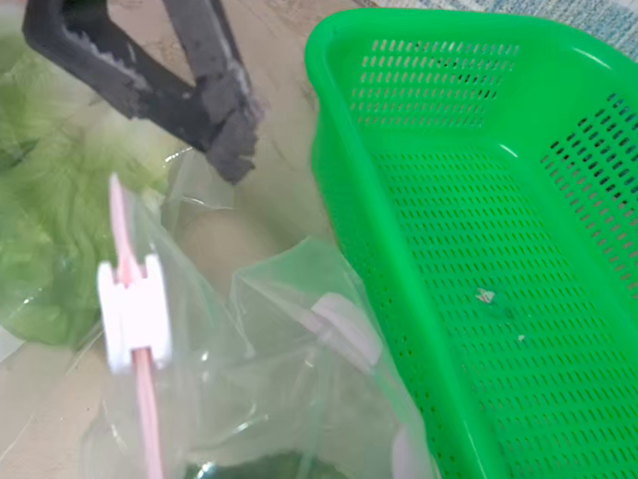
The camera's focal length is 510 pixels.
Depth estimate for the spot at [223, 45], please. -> Seen from the camera, the spot at [223, 45] lies at a depth of 4.4 in.
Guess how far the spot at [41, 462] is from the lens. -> The camera is separated from the spot at [41, 462] by 9.5 in.
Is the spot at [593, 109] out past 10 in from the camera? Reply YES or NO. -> YES.
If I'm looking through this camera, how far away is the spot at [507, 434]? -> Seen from the camera, the spot at [507, 434] lies at a depth of 14.4 in.
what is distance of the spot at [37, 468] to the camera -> The spot at [37, 468] is at a depth of 9.4 in.
